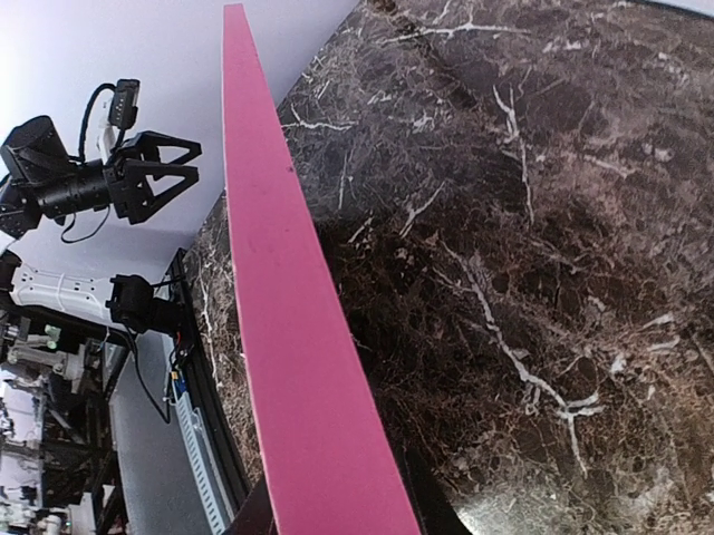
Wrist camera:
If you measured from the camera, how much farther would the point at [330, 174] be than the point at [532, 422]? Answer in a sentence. The offset in depth of the point at [330, 174] relative to the point at [532, 422] is 26.4 cm.
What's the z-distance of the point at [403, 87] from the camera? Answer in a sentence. The point at [403, 87] appears at a camera distance of 45.7 cm.
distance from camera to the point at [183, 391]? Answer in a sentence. Seen from the camera, the point at [183, 391] lies at a depth of 60.1 cm.
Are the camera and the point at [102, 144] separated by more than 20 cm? yes
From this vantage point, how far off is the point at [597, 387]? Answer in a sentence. The depth of the point at [597, 387] is 21.2 cm.
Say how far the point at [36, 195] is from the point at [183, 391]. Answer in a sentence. The Euclidean distance from the point at [36, 195] to the point at [183, 391] measures 40.5 cm.
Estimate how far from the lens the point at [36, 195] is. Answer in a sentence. From the lens, the point at [36, 195] is about 34.1 cm away.
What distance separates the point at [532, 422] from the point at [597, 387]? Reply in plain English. Straight-line distance, the point at [532, 422] to the point at [597, 387]: 5.3 cm.
